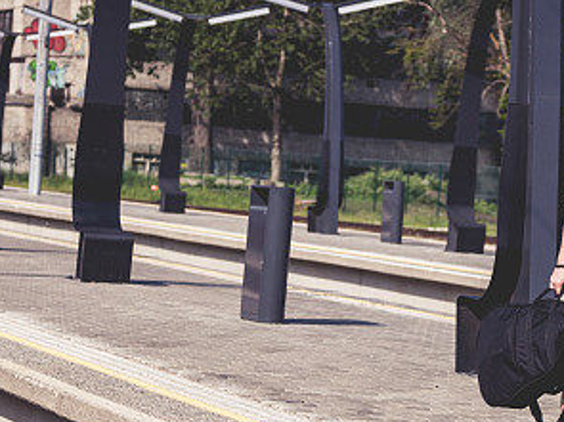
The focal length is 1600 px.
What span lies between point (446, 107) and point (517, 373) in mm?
71327

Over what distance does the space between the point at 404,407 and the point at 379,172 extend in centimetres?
4938

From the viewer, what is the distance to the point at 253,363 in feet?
37.0

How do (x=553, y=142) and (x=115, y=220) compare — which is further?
(x=115, y=220)

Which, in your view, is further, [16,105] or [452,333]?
[16,105]

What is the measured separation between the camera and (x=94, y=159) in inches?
697

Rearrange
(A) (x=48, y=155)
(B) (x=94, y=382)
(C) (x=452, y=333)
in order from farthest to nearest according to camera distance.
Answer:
(A) (x=48, y=155)
(C) (x=452, y=333)
(B) (x=94, y=382)

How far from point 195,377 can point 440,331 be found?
646 centimetres

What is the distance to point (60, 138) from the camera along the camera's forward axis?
80541 mm

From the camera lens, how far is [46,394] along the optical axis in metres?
9.07

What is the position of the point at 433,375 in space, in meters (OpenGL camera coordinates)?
(1.11, -1.21, -11.72)

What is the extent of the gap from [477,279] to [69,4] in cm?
6143

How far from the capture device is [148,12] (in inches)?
1643

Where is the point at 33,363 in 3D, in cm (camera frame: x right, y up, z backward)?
(-154, -95, -995)

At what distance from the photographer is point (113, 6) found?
17.6 metres

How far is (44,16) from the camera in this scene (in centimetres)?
4244

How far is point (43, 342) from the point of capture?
11181 mm

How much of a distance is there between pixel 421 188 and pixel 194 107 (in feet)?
72.8

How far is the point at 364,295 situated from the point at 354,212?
33.0m

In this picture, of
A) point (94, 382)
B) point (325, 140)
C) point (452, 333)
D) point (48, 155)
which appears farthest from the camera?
point (48, 155)

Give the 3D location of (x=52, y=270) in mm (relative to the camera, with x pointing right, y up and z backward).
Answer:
(-2734, -711, -19188)

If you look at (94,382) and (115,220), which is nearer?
(94,382)

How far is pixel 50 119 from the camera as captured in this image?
262 ft
